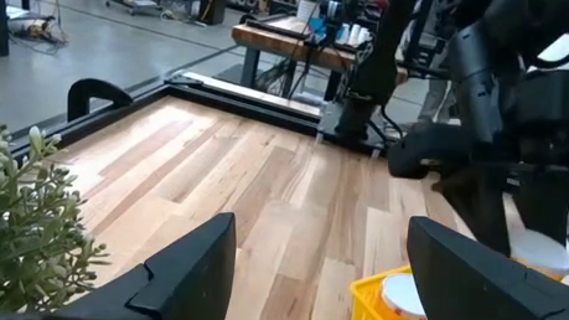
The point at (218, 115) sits 75.5 cm from the camera.
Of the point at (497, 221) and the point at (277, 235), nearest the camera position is the point at (497, 221).
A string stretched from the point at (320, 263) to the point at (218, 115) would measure 41.1 cm.
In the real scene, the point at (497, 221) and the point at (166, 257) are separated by 26.9 cm, point to point.
